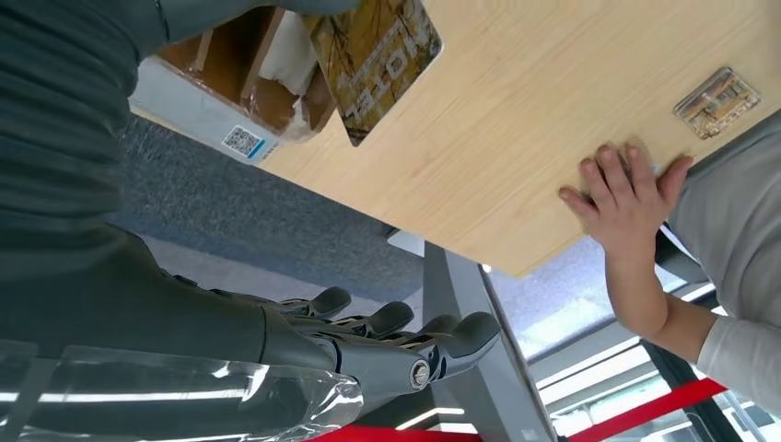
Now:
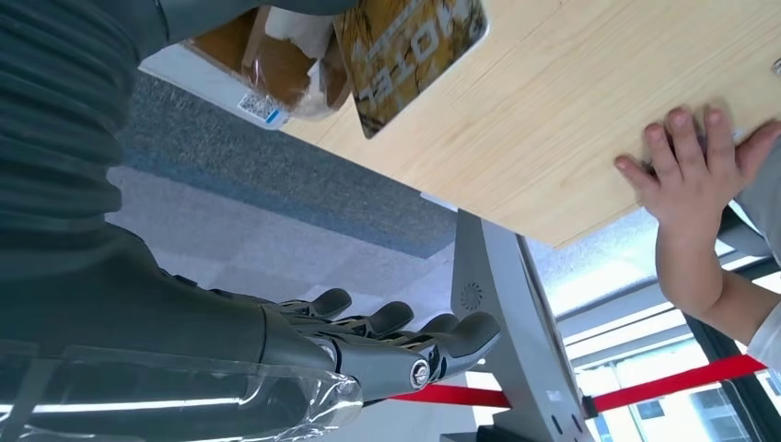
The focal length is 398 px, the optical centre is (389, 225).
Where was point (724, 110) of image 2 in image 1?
[640, 146]
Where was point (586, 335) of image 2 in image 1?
[556, 378]
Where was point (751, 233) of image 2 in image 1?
[688, 261]
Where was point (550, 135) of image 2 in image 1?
[501, 170]
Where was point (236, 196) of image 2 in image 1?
[201, 247]
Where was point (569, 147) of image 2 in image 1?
[518, 180]
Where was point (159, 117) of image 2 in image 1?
[125, 169]
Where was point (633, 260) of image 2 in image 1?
[593, 298]
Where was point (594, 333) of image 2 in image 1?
[564, 375]
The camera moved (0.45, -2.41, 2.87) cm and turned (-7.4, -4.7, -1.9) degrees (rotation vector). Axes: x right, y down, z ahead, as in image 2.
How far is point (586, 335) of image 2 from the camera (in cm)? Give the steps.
In image 1: (556, 378)
Lens distortion: small
Corrected for the turn = (556, 378) rotated by (7.4, 4.7, 1.9) degrees = (584, 332)
Parallax in y = 332 - 335 = -3 px, too small to triangulate
Depth by eye ≈ 334.0 cm
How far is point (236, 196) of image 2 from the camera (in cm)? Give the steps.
In image 1: (201, 247)
Lens distortion: small
Corrected for the turn = (201, 247) rotated by (7.4, 4.7, 1.9) degrees = (239, 190)
Parallax in y = 190 - 196 = -6 px, too small to triangulate
Depth by eye ≈ 151.1 cm
